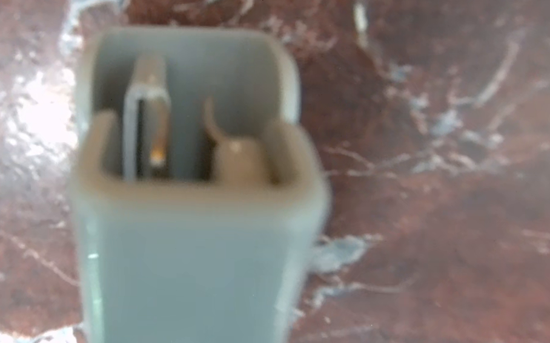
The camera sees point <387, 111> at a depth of 73 mm.
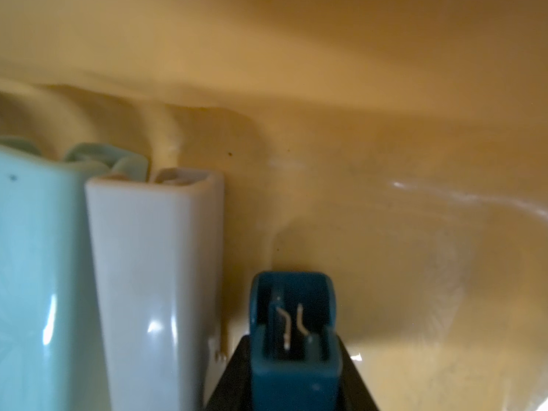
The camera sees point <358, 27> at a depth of 68 mm.
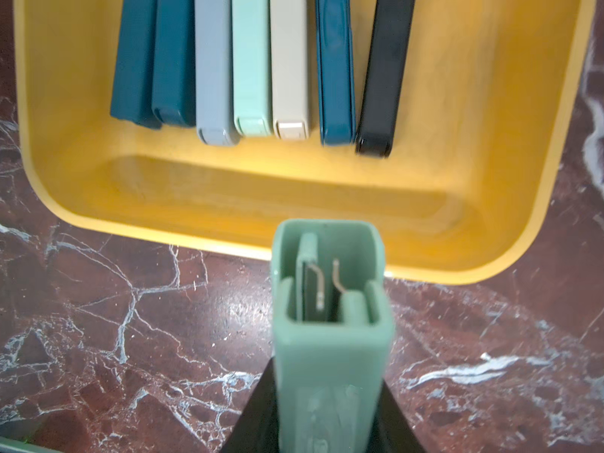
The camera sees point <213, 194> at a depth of 246 mm.
